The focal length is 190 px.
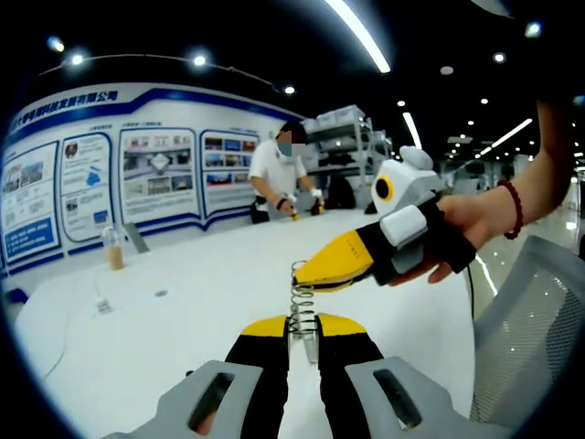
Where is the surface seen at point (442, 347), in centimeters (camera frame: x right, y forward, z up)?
(19.5, 16.4, -16.4)

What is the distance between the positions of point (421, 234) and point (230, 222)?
8.334 ft

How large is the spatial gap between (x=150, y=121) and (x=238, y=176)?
1408 millimetres

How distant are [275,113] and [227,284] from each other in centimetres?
320.5

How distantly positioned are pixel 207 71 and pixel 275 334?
3.02 m

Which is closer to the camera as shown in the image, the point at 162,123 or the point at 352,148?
the point at 162,123

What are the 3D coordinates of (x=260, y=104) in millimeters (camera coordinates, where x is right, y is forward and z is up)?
(-592, 2637, 1907)

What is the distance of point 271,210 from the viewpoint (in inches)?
59.84

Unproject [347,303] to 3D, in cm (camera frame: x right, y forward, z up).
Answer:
(9.3, 32.9, -14.5)

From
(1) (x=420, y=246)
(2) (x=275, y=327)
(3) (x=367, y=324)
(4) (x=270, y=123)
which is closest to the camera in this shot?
(2) (x=275, y=327)

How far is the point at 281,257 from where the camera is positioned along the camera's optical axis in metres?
0.62

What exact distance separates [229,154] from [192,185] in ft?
2.21

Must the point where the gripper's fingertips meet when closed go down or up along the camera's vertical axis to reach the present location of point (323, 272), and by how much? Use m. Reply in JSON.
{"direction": "up", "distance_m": 0.029}

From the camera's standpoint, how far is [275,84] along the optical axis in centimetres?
258.6

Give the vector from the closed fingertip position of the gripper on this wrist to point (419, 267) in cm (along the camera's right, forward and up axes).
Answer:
(11.5, 4.3, 1.7)

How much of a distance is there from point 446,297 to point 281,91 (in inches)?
137.86

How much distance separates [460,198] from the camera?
0.14 m

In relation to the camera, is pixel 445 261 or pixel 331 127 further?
pixel 331 127

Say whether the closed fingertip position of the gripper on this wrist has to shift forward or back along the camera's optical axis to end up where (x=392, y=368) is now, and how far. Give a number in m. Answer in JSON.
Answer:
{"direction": "back", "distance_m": 0.067}

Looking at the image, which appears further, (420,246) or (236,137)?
(236,137)

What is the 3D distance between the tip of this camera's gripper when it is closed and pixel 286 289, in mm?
305

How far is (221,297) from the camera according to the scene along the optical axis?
378 millimetres

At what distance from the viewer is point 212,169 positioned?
2.18m

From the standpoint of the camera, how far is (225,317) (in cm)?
30.5

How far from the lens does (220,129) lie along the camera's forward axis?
219.0cm

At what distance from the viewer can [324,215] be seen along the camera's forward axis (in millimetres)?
1527

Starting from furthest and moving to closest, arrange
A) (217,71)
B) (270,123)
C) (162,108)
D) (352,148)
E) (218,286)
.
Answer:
(352,148)
(270,123)
(217,71)
(162,108)
(218,286)
